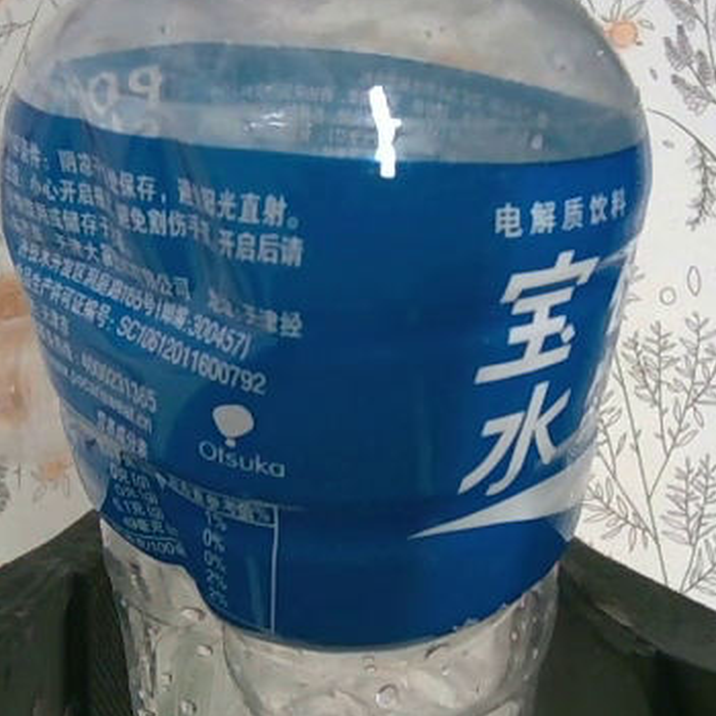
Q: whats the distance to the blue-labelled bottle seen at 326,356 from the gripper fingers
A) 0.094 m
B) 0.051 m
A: A
